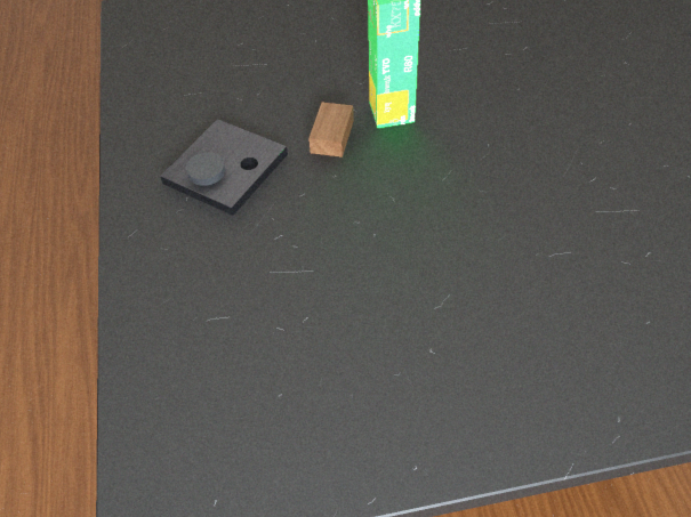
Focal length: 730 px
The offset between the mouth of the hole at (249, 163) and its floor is 14mm.
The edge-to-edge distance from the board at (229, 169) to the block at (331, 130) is 30mm.
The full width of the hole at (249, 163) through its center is 23mm.
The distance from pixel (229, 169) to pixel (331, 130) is 143mm.
